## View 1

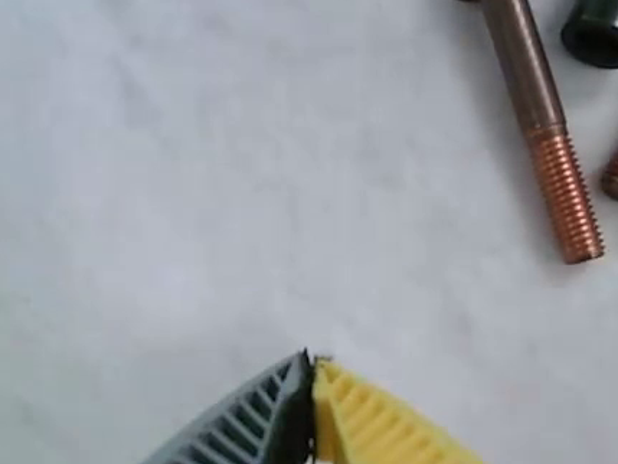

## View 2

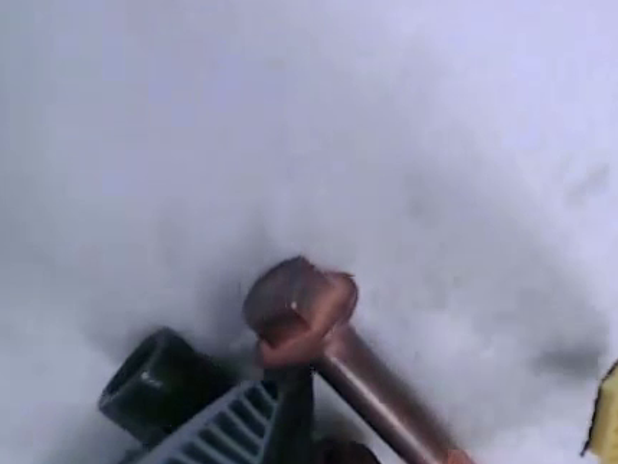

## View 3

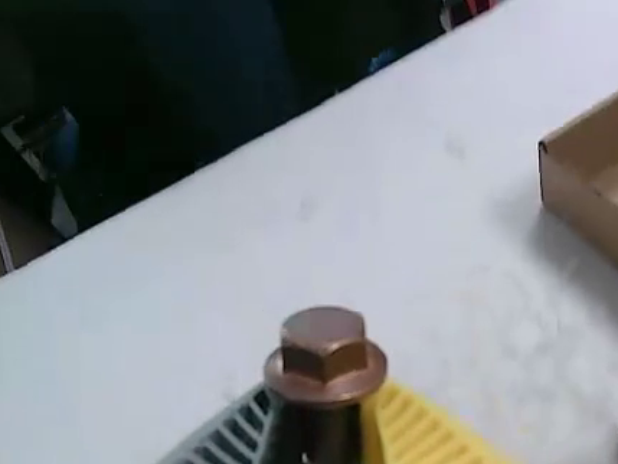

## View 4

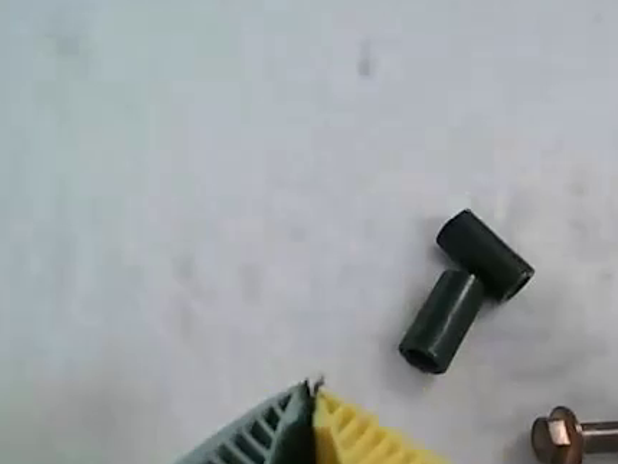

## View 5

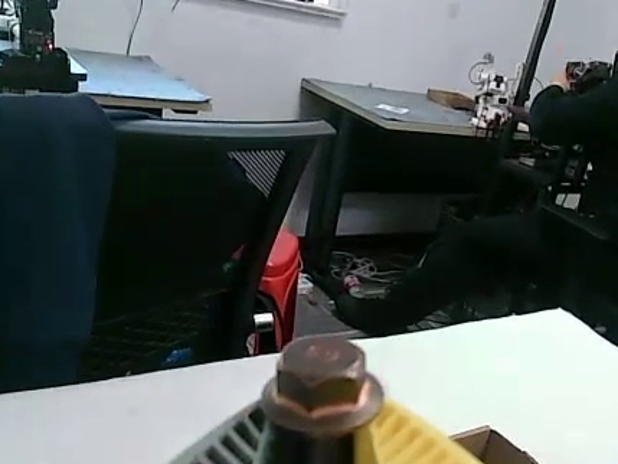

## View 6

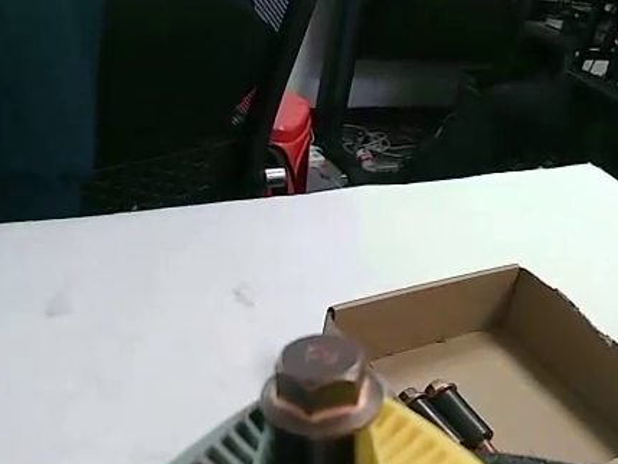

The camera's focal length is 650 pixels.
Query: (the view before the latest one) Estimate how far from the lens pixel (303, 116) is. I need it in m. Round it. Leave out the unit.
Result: 2.08
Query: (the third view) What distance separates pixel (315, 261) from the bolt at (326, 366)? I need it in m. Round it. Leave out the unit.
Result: 0.31
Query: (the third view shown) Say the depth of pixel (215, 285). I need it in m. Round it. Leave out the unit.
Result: 0.43
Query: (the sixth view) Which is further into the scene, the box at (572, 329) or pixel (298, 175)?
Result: pixel (298, 175)
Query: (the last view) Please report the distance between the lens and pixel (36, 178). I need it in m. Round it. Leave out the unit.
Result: 0.49
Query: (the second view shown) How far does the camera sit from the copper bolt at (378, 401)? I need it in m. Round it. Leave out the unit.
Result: 0.12
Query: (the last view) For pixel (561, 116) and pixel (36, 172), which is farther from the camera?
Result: pixel (561, 116)
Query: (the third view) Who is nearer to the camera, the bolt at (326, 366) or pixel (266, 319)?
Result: bolt at (326, 366)
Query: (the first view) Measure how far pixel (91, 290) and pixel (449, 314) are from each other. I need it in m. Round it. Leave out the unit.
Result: 0.08
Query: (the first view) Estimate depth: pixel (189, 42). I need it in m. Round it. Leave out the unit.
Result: 0.16
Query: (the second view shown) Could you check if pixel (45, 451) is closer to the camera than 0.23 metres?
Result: Yes.
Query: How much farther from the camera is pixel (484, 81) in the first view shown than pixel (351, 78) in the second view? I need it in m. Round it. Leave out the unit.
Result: 0.05
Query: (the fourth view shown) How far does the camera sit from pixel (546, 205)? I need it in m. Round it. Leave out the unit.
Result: 0.25
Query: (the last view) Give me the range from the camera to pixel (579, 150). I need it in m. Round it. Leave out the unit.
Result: 1.58
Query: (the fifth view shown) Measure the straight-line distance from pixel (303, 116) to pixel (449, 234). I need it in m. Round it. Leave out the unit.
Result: 0.59
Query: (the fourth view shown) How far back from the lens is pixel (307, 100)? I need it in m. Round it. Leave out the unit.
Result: 0.28
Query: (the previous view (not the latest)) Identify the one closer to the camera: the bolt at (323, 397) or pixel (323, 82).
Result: bolt at (323, 397)
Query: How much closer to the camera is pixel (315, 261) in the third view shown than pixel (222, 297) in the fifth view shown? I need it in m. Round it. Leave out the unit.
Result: 0.39
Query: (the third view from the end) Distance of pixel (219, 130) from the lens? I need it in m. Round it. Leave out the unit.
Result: 0.27
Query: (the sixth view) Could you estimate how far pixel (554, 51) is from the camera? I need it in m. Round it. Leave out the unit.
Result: 1.78
